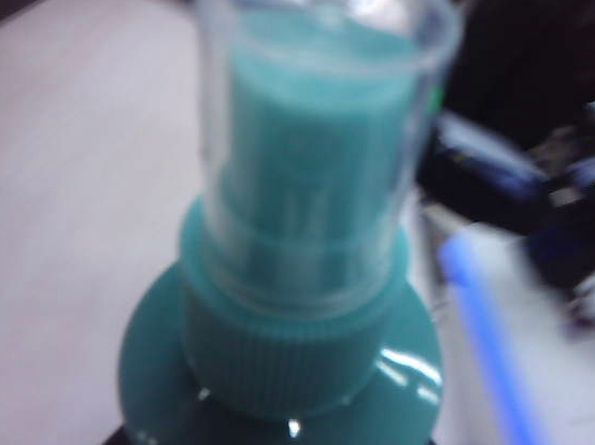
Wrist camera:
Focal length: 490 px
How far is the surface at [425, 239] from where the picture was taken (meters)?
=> Approximately 0.38 m
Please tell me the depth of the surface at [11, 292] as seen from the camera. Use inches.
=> Approximately 8 in
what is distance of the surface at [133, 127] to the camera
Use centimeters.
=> Approximately 31 cm
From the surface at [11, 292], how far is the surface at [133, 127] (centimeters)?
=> Approximately 14 cm
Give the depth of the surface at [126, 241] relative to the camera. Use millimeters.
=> Approximately 245 mm
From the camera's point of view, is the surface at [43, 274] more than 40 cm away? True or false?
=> False
